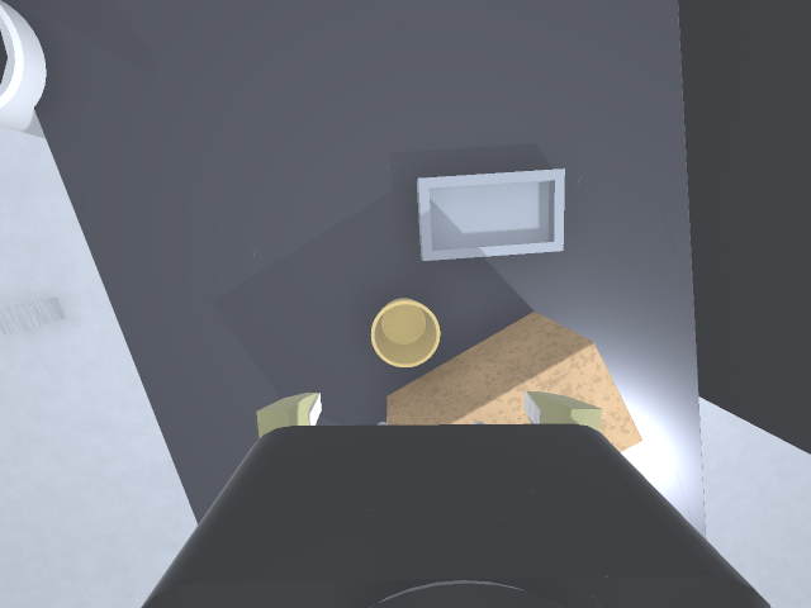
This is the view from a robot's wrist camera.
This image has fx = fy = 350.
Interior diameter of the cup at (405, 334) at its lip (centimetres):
5.0 centimetres
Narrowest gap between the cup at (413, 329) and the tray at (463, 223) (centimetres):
3.4 centimetres
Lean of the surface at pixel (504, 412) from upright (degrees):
90°
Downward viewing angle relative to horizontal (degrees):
79°
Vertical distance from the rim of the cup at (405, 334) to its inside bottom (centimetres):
3.8 centimetres
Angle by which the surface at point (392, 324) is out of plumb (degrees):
90°
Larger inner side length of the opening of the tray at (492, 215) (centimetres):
10.3 centimetres
